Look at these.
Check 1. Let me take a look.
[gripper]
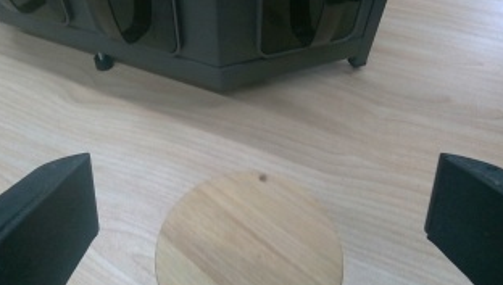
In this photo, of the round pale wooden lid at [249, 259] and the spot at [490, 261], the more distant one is the round pale wooden lid at [249, 259].
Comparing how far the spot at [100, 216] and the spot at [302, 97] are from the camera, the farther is the spot at [302, 97].
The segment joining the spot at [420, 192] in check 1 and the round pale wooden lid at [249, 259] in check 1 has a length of 162 millimetres.
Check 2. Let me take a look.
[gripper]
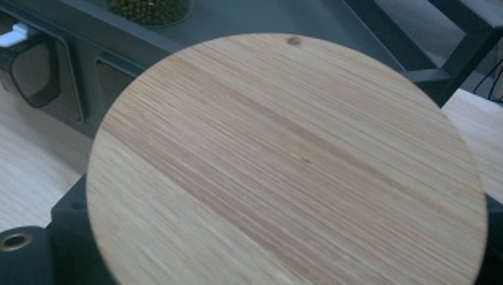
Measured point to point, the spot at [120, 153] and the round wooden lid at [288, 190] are 35 millimetres apart.
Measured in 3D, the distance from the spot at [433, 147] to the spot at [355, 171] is 19 millimetres.
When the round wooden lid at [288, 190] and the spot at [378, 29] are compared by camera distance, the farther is the spot at [378, 29].
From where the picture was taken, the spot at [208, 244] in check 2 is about 62 millimetres away.
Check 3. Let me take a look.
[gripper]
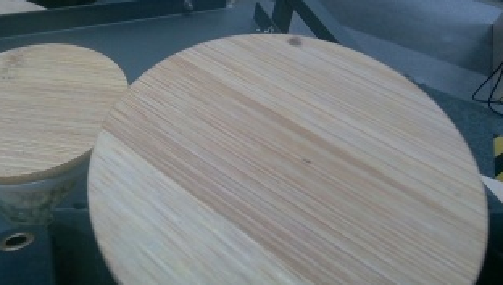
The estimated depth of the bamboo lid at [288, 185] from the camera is 70 millimetres.
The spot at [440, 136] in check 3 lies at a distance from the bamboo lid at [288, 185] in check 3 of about 37 millimetres.
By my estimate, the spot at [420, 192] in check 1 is 238 millimetres from the camera.
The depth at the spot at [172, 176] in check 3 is 69 millimetres.
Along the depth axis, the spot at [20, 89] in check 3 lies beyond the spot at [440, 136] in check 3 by 44 millimetres.
